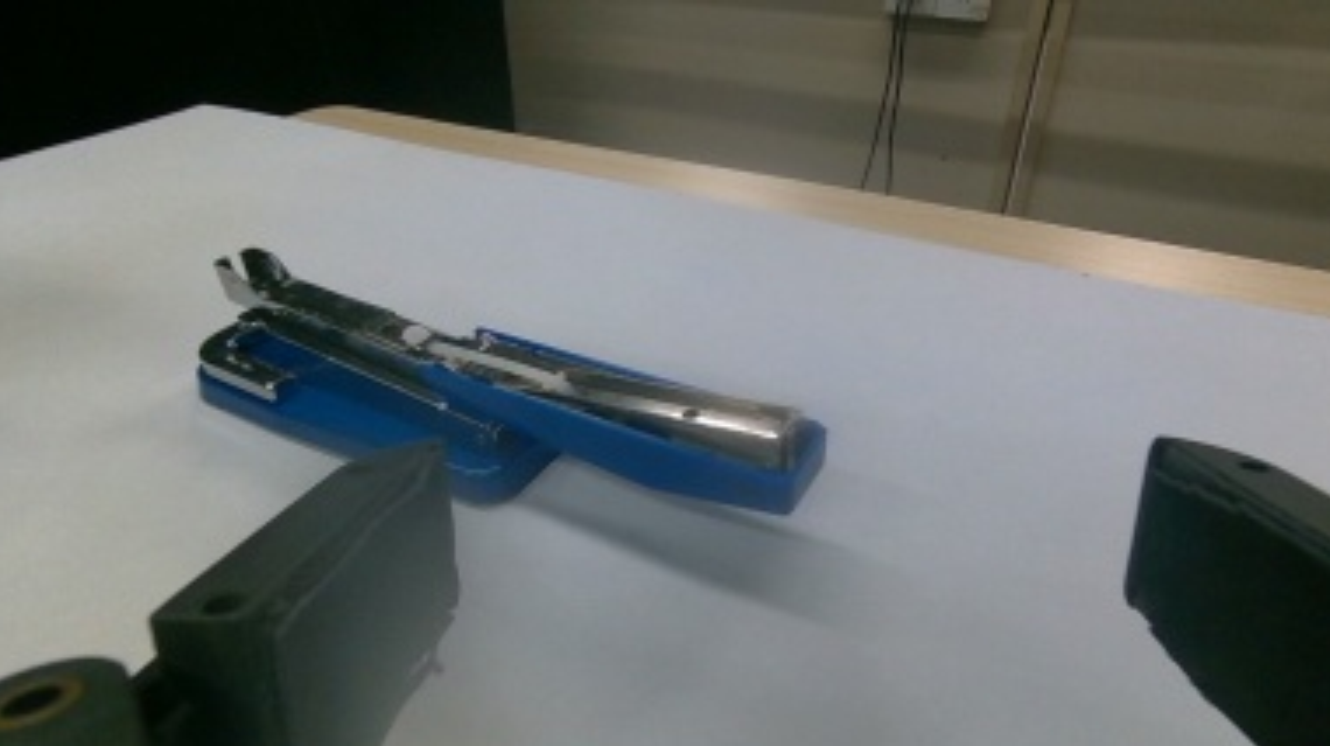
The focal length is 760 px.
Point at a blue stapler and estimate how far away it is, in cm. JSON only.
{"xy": [330, 369], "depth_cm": 23.5}
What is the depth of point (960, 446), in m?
0.232
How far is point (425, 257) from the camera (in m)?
0.339
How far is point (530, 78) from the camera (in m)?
1.588
